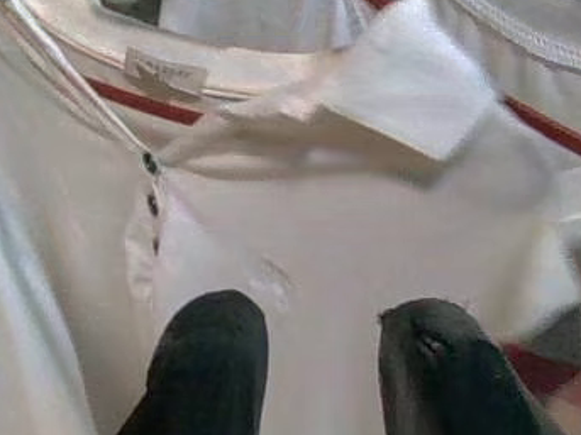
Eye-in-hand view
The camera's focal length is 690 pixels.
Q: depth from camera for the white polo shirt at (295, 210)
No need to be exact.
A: About 29cm
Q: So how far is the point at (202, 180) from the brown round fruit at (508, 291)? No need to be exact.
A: I don't see any brown round fruit in this image.
